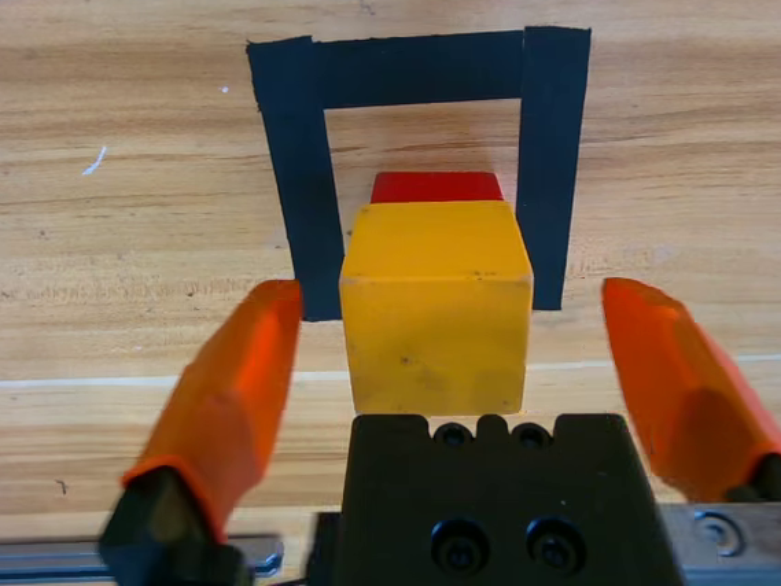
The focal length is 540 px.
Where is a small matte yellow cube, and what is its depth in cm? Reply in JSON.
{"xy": [435, 283], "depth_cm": 10.9}
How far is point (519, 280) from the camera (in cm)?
10.9
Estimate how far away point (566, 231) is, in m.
0.193
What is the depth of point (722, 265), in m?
0.201
